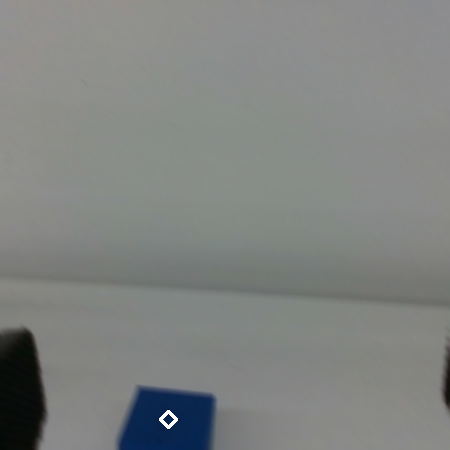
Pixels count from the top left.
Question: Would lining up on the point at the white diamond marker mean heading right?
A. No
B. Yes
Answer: A

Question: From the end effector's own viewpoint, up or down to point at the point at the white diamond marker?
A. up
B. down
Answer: B

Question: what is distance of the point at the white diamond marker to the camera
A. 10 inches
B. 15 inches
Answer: B

